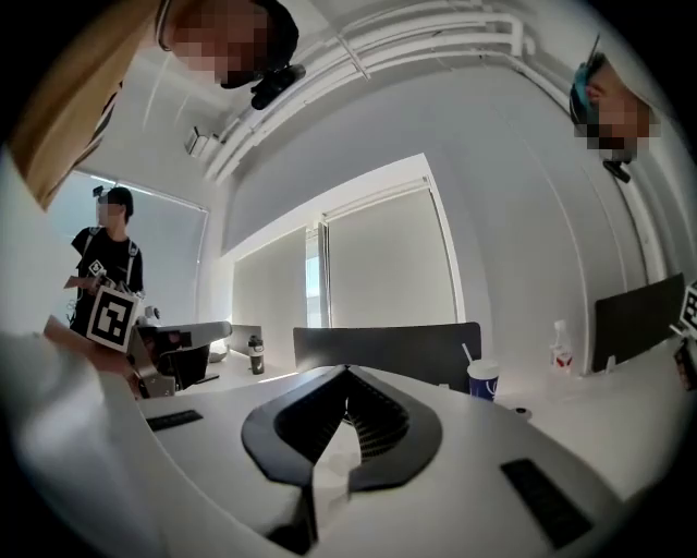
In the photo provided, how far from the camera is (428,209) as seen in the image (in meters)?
0.784

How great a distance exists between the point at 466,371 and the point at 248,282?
172.9 centimetres

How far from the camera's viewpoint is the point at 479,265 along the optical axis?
0.490 metres

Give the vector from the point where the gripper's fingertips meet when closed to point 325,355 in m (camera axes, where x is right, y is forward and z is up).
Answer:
(-0.100, 0.576, -0.267)

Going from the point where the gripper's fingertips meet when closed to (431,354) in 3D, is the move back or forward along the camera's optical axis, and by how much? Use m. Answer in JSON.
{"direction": "forward", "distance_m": 0.366}

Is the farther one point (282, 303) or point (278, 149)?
point (278, 149)

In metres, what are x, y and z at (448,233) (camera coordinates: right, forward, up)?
(0.403, 0.601, 0.200)

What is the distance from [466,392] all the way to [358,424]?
537 mm

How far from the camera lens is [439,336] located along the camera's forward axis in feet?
1.537

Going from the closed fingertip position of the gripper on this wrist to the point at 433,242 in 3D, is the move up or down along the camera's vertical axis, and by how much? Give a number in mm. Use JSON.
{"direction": "up", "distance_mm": 253}

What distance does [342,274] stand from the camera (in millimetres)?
994

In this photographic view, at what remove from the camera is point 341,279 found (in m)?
0.991

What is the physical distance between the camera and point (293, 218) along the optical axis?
43.90 inches

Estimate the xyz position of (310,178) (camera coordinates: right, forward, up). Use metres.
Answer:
(-0.264, 1.001, 0.714)

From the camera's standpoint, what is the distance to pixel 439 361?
1.498ft

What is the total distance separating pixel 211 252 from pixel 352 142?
5.925 feet

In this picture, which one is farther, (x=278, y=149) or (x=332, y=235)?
(x=278, y=149)

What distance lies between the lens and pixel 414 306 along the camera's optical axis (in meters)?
0.764

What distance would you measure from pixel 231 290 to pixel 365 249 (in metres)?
1.670

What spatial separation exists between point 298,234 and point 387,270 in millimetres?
728

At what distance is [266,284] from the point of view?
1.300 metres

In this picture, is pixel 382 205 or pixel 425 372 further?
pixel 382 205

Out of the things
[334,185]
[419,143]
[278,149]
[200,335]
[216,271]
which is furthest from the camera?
[216,271]

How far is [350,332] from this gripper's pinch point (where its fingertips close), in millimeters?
546

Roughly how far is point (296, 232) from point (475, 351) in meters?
1.264

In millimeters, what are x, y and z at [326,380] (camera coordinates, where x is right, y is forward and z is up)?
(-14, 88, -58)

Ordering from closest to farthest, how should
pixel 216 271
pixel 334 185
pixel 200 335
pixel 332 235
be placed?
pixel 200 335 → pixel 334 185 → pixel 332 235 → pixel 216 271
